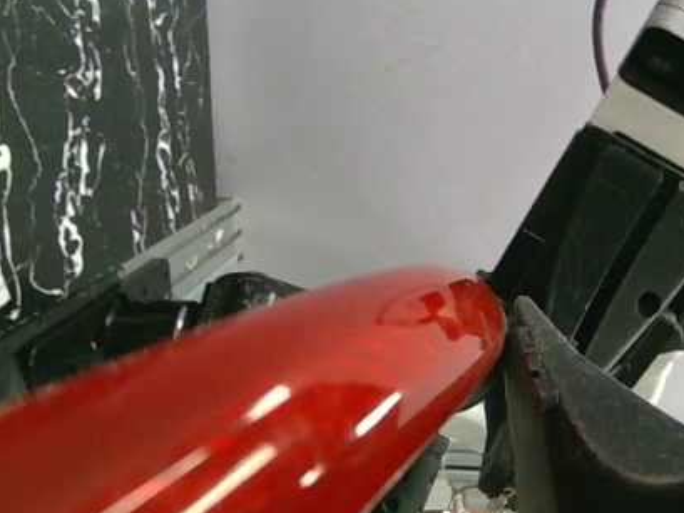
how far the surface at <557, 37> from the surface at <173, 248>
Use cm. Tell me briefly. About 42.3 centimeters apart.
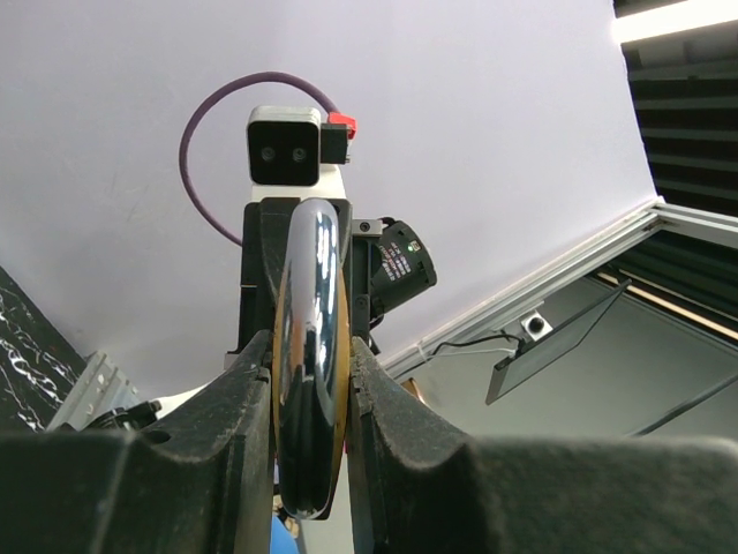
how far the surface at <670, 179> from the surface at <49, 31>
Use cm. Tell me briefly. About 309.2 centimeters apart.
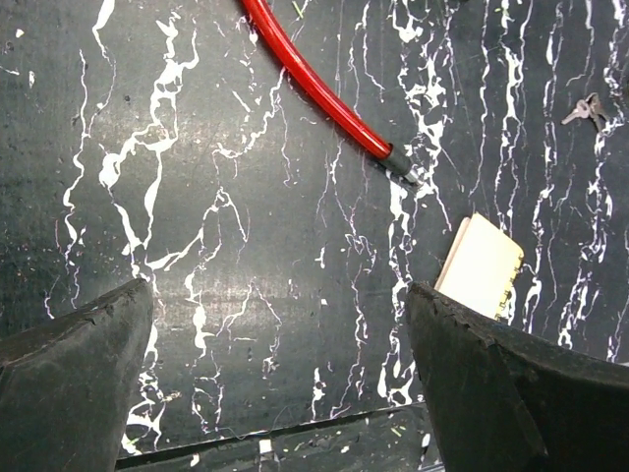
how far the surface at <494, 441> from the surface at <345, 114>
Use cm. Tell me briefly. About 25.9 centimeters apart.
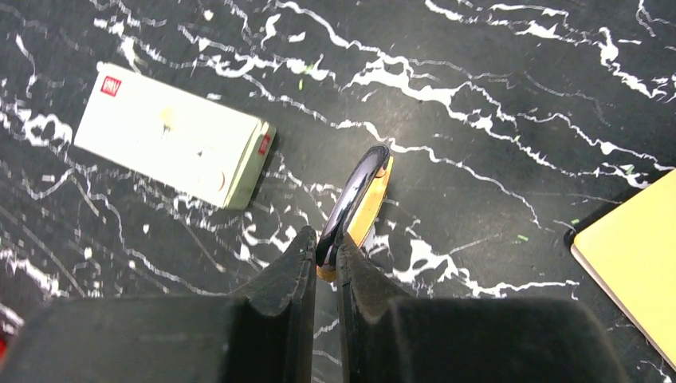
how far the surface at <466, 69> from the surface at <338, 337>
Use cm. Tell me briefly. About 18.4 centimeters apart.
